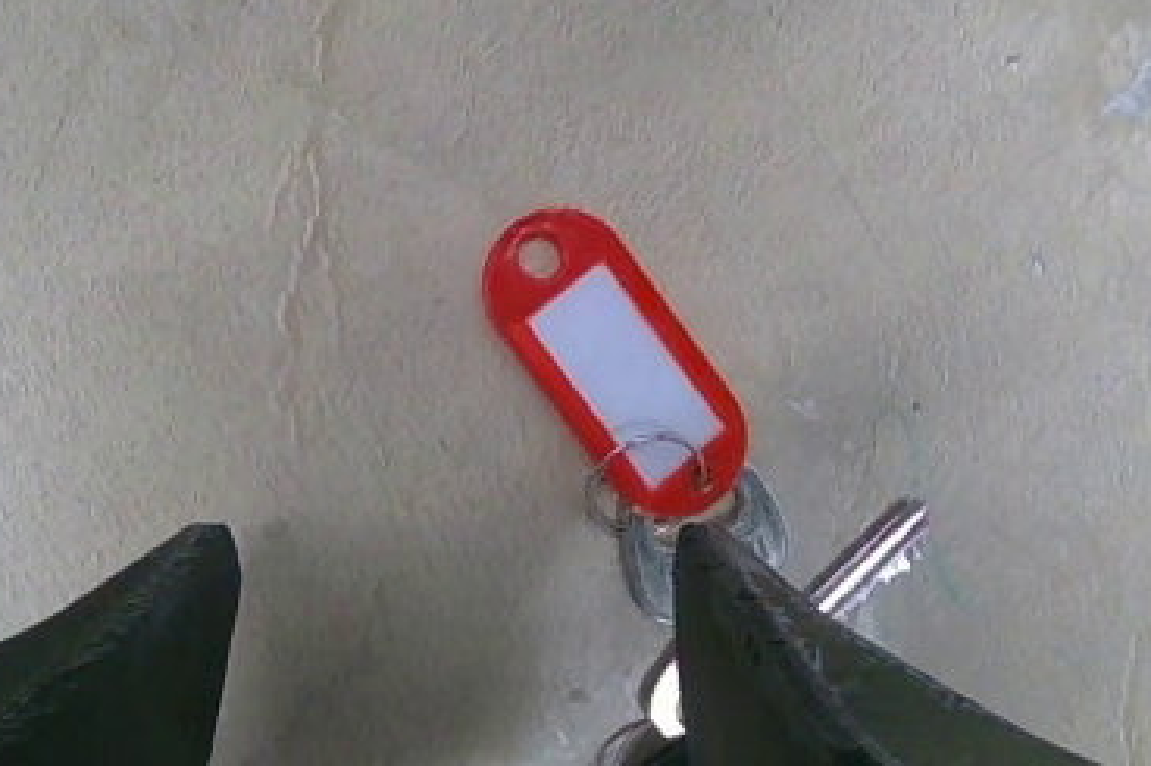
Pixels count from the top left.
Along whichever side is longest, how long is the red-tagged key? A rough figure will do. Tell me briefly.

5 centimeters, roughly.

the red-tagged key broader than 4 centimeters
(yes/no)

no

